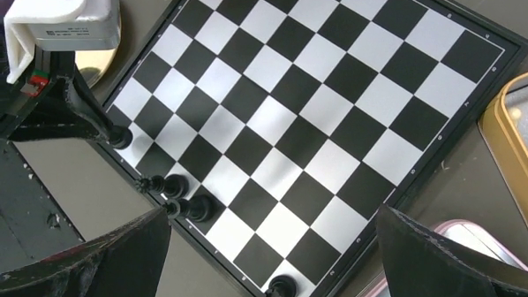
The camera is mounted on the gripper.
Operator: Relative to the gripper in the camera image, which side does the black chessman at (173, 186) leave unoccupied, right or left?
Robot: right
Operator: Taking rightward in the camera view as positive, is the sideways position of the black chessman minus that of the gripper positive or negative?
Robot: negative
